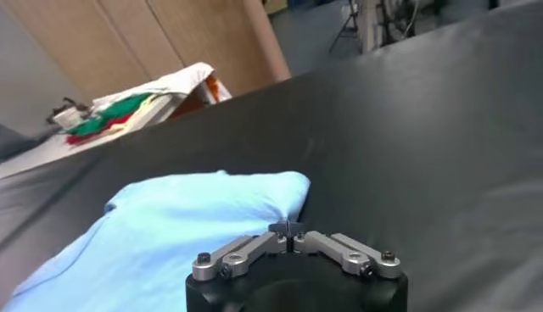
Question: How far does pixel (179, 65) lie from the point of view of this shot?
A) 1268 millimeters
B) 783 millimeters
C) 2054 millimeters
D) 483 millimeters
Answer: C

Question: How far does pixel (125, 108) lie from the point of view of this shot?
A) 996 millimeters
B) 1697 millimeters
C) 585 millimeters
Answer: A

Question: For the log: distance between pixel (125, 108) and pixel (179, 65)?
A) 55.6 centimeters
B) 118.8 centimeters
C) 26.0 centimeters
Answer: B

